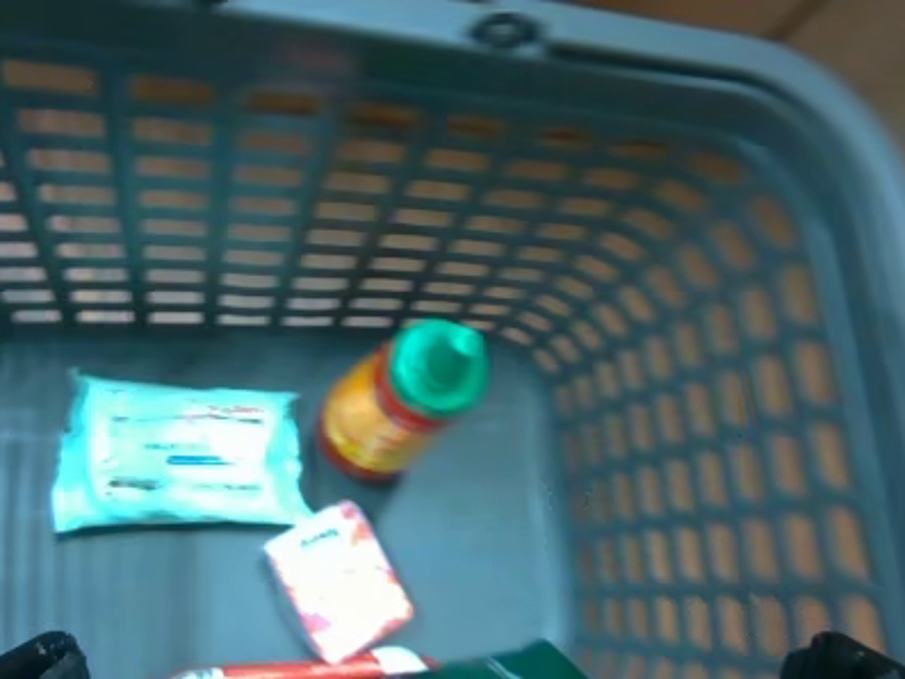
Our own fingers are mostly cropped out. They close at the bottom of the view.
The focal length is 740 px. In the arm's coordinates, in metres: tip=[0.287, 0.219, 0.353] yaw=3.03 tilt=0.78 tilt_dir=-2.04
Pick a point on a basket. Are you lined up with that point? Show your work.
Basket: pixel (160, 192)
Spot straight below the gripper: (244, 620)
Gap right in the picture: about -0.055 m
Gap up in the picture: about 0.168 m
Picture right, in the arm's axes = (cos(yaw), sin(yaw)) = (cos(3.03), sin(3.03)) = (-0.994, 0.111)
Picture up, in the arm's axes = (-sin(yaw), cos(yaw)) = (-0.111, -0.994)
Move = gap right * picture right + gap up * picture up = -0.055 * (-0.994, 0.111) + 0.168 * (-0.111, -0.994) = (0.036, -0.173) m
Target = tip + move = (0.287, 0.219) + (0.036, -0.173) = (0.323, 0.046) m
Length of the move = sqrt(0.036^2 + (-0.173)^2) = 0.177 m
Lined up (within 0.02 m)? 0.177 >= 0.02, so no
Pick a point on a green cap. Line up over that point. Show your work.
Green cap: pixel (438, 352)
Spot straight below the gripper: (244, 620)
Gap right in the picture: about 0.056 m
Gap up in the picture: about 0.107 m
Picture right, in the arm's axes = (cos(yaw), sin(yaw)) = (cos(3.03), sin(3.03)) = (-0.994, 0.111)
Picture up, in the arm's axes = (-sin(yaw), cos(yaw)) = (-0.111, -0.994)
Move = gap right * picture right + gap up * picture up = 0.056 * (-0.994, 0.111) + 0.107 * (-0.111, -0.994) = (-0.068, -0.100) m
Target = tip + move = (0.287, 0.219) + (-0.068, -0.100) = (0.219, 0.119) m
Length of the move = sqrt((-0.068)^2 + (-0.100)^2) = 0.121 m
Lined up before moving (within 0.02 m)? 0.121 >= 0.02, so no
